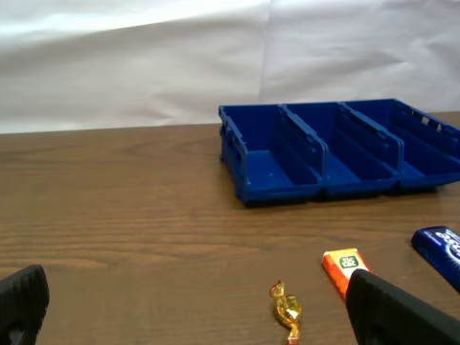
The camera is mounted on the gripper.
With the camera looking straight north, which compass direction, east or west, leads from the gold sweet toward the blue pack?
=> east
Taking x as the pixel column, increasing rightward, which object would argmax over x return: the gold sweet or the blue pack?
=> the blue pack
